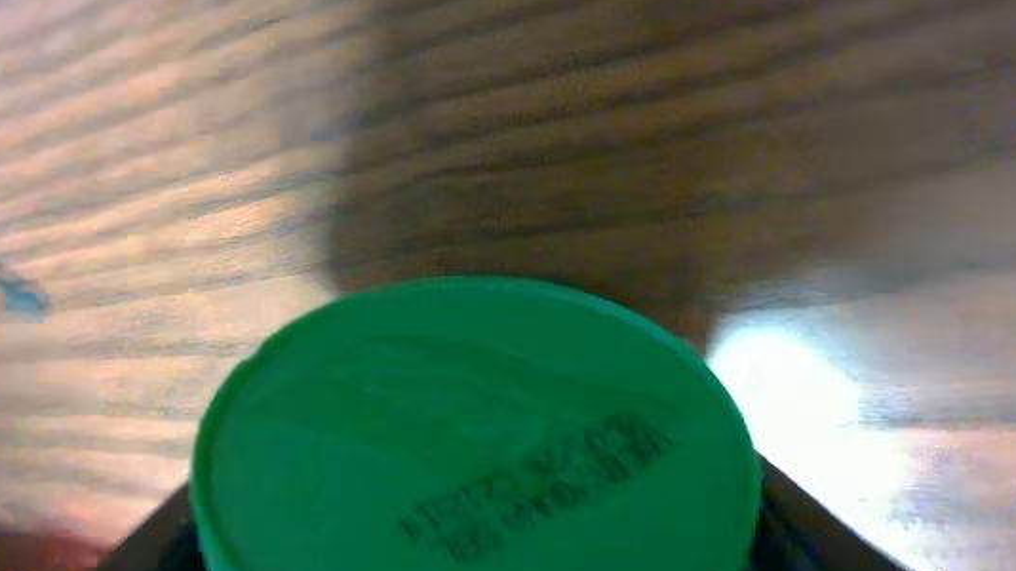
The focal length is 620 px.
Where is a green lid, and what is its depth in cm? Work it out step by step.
Pixel: (476, 453)
Edge pixels: (196, 445), (750, 445)
Span in pixels = 750 − 196 = 554 px
Real span ≈ 6.2 cm
Distance = focal length × real span / span in pixels = 620 × 6.2 / 554 = 6.9 cm
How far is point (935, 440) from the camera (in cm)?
9.7
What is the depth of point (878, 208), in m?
0.084
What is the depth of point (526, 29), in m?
0.086
